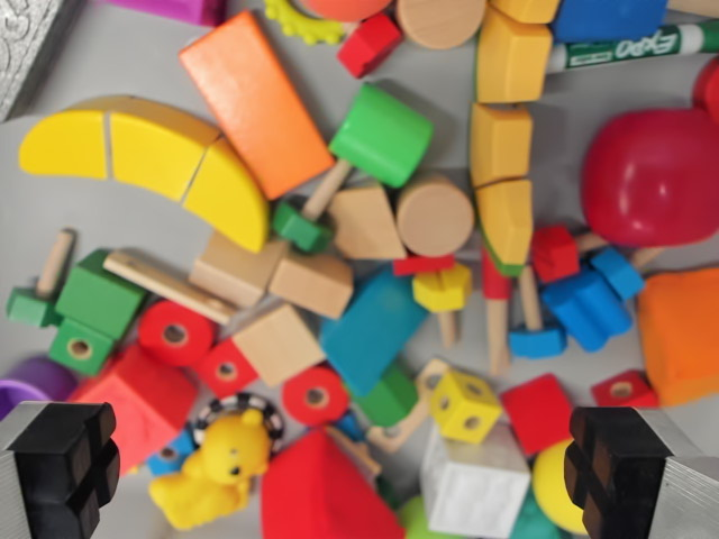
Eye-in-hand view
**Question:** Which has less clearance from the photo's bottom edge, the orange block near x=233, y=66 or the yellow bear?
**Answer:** The yellow bear.

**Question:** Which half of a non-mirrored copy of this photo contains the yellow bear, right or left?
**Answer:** Left.

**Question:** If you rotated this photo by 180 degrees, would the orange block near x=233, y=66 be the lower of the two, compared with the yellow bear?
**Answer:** Yes.

